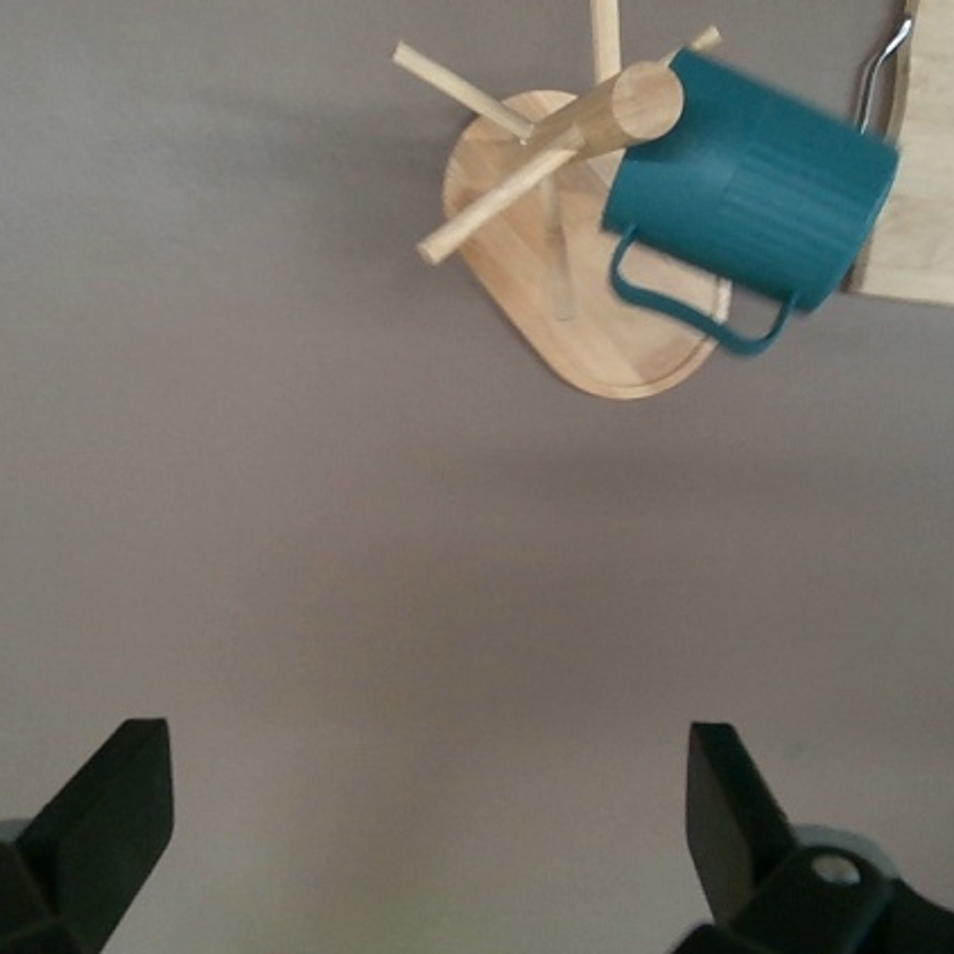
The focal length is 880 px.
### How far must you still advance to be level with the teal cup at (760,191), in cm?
17.5 centimeters.

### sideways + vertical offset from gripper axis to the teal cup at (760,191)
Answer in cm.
Right by 11.3 centimeters, up by 14.2 centimeters.

